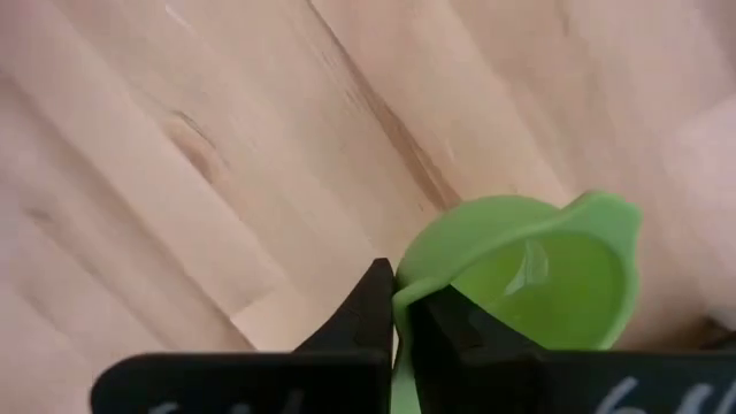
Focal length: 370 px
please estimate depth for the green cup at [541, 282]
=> about 122 mm
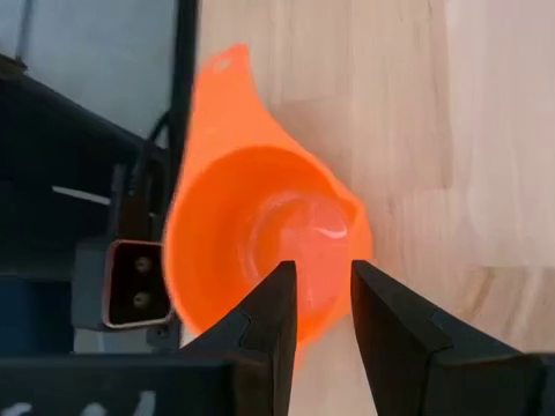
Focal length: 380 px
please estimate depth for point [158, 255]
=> about 206 mm
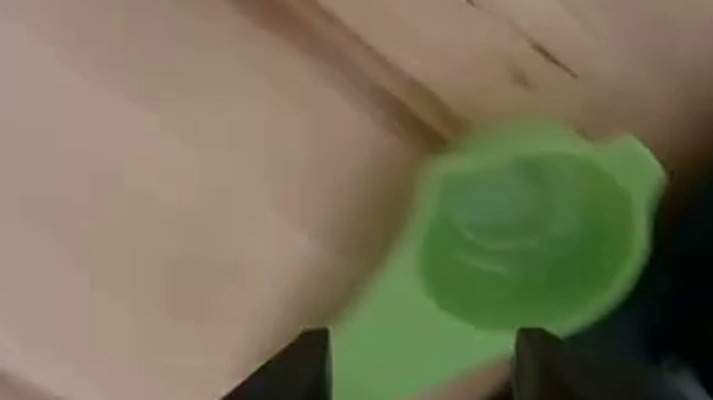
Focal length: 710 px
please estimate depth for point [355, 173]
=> about 198 mm
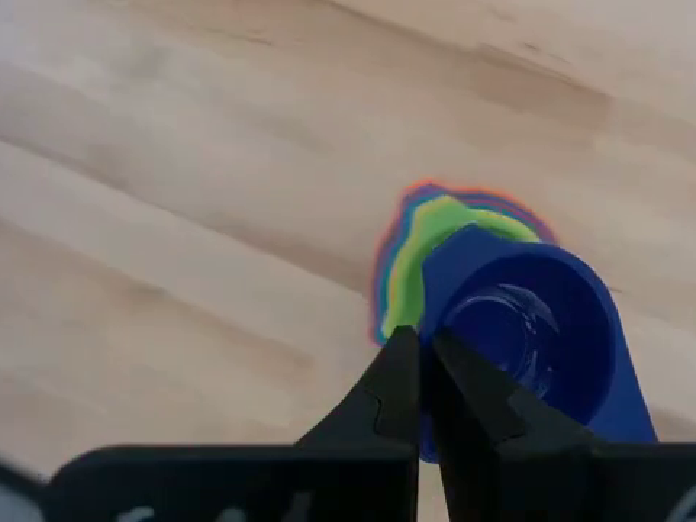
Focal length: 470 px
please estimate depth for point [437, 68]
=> about 241 mm
